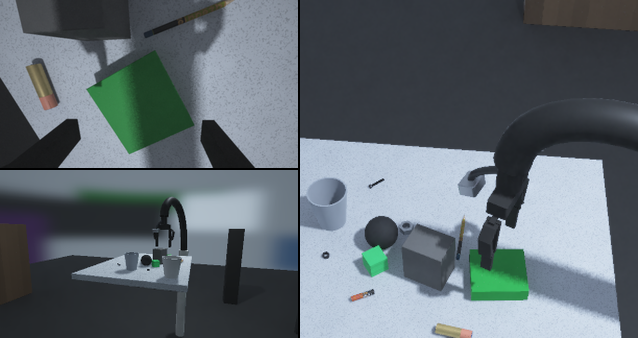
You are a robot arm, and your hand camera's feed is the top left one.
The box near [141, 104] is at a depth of 17.6 cm.
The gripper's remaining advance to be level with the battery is 8.0 cm.
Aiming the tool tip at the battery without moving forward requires 14.4 cm left and 1.2 cm up.
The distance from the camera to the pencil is 17.2 cm.
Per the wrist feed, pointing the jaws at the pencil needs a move up.
